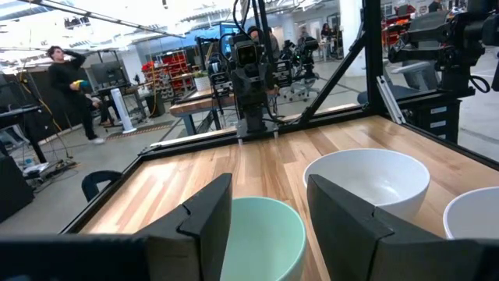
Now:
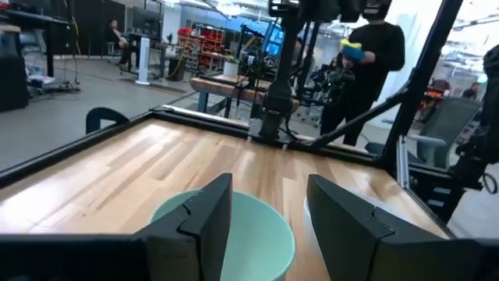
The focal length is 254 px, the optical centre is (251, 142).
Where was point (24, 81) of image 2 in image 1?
[21, 177]
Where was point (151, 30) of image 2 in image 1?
[117, 80]
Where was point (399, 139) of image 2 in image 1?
[378, 81]
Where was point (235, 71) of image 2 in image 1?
[207, 83]
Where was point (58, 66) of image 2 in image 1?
[46, 150]
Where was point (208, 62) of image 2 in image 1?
[181, 85]
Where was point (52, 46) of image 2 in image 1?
[33, 134]
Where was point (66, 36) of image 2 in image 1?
[41, 119]
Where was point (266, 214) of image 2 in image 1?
[270, 207]
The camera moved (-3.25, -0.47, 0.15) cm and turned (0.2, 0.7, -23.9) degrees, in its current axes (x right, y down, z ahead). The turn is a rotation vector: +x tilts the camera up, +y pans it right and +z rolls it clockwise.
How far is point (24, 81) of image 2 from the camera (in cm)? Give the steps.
Same point in image 1: (21, 177)
Lens distortion: small
With the camera's turn undone = (21, 177) rotated by (-0.2, -0.7, 23.9) degrees = (21, 80)
Shift in x = 21 - 24 = -3 px, too small to triangulate
Depth by eye ≈ 290.9 cm
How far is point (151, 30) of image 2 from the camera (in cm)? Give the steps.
Same point in image 1: (117, 80)
Lens distortion: small
With the camera's turn undone = (117, 80) rotated by (-0.2, -0.7, 23.9) degrees = (150, 31)
Shift in x = 150 - 151 = -1 px, too small to triangulate
Depth by eye ≈ 494.3 cm
